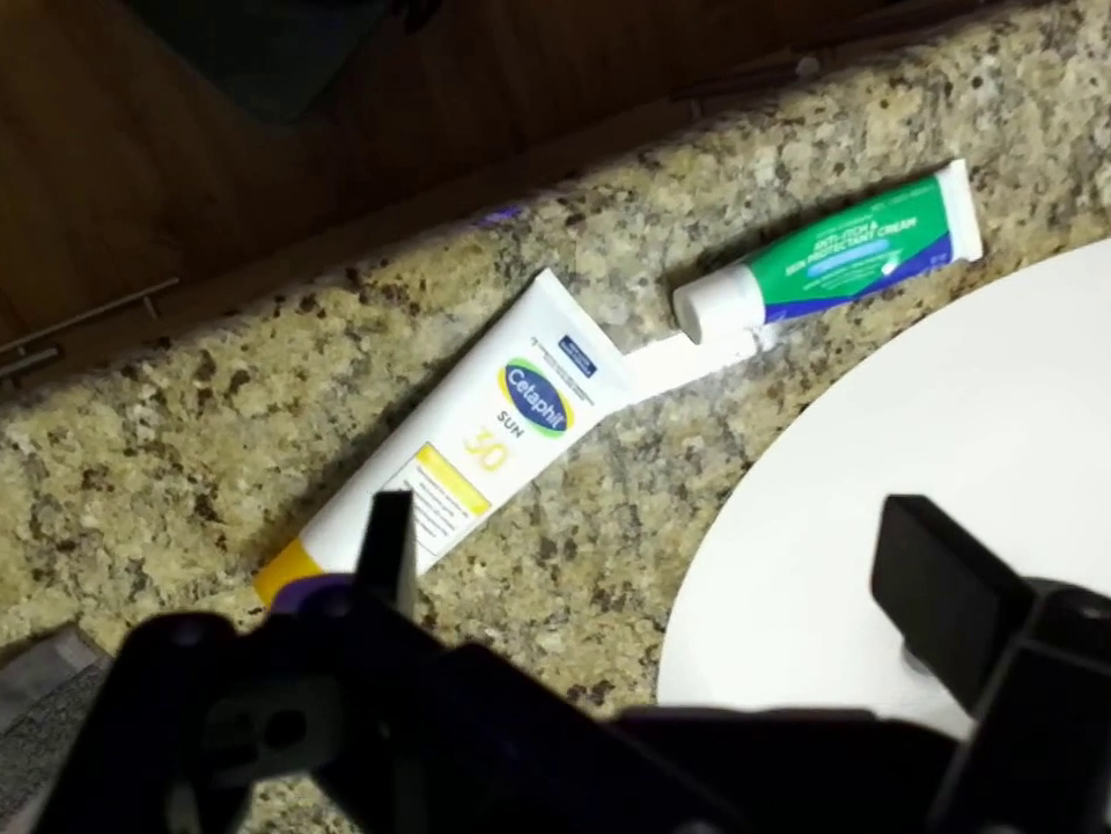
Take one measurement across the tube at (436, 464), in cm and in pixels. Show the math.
Real span ≈ 4.7 cm
Edges: (398, 428), (490, 514)
Span in the image = √((490 - 398)² + (514 - 428)²) = 126 px
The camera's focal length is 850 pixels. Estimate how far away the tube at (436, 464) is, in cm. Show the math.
Distance from the camera = focal length × real span / span in the image = 850 × 4.7 / 126 = 31.7 cm
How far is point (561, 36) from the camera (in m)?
1.054
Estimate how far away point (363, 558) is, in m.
0.129
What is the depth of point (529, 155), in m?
1.072
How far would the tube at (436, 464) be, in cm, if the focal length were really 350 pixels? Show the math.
Distance from the camera = focal length × real span / span in the image = 350 × 4.7 / 126 = 13.1 cm
